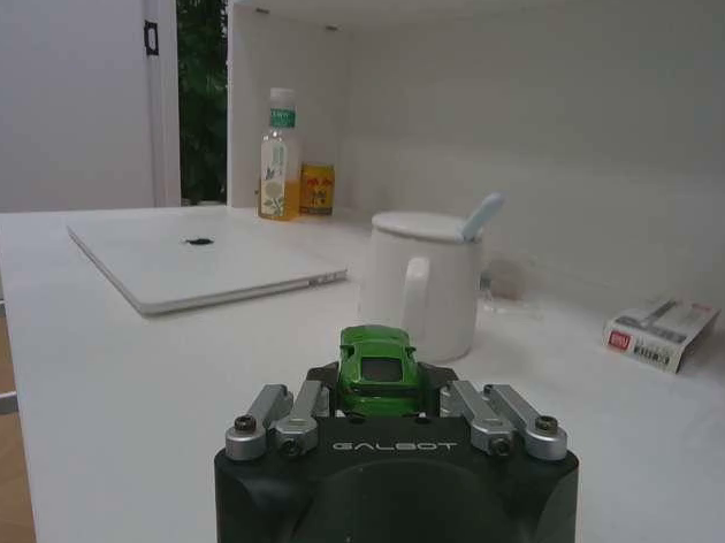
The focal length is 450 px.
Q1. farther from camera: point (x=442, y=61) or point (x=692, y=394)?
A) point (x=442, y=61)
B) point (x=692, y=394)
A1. A

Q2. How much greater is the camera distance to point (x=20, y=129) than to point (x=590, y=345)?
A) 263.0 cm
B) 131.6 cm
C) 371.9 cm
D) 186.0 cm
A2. B

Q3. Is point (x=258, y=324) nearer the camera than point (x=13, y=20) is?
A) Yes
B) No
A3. A

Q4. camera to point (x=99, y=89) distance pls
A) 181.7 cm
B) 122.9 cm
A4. A

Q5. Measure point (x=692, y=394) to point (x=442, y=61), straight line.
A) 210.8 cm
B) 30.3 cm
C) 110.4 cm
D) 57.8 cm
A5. D

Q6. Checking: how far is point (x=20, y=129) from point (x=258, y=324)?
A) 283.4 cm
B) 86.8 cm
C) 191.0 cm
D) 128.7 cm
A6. C

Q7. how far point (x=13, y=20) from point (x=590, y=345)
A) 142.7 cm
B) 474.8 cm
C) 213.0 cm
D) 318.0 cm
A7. C

